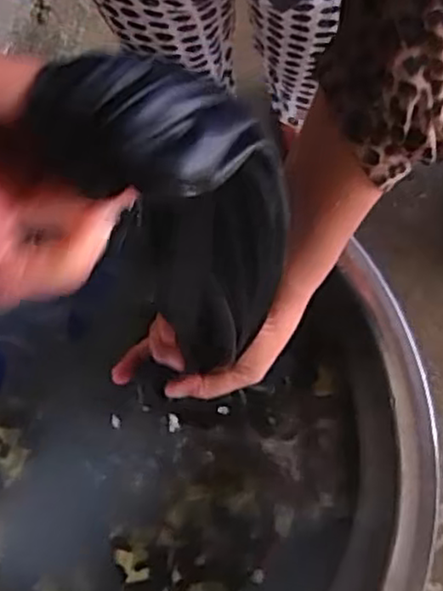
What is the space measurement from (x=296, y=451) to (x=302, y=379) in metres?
0.074

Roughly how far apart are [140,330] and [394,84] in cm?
47.6

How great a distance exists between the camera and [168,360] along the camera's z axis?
484mm

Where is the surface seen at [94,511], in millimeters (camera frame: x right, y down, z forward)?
(-131, 219, 742)

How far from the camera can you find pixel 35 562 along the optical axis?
0.742 m

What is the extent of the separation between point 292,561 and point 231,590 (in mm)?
67

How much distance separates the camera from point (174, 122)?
9.51 inches

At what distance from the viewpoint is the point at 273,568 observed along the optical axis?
72.8 cm

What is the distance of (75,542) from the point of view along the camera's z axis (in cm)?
74.1

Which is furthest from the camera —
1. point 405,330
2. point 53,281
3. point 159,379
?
point 405,330

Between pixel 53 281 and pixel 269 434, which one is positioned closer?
pixel 53 281

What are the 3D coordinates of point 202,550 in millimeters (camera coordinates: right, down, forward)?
(-19, 256, 737)

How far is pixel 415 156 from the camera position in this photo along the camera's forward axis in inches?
15.32

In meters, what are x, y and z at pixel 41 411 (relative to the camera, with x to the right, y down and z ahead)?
(-0.192, 0.120, 0.749)

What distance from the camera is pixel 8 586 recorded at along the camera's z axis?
737mm

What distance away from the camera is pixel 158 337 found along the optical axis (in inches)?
18.93

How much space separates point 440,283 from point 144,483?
738 millimetres

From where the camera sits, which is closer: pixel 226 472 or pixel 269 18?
pixel 269 18

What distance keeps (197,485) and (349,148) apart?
1.519 ft

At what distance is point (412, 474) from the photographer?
64.4 centimetres

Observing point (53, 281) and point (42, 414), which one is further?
point (42, 414)

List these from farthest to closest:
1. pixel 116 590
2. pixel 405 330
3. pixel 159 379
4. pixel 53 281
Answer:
pixel 116 590, pixel 405 330, pixel 159 379, pixel 53 281

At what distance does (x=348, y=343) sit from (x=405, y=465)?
0.473 ft
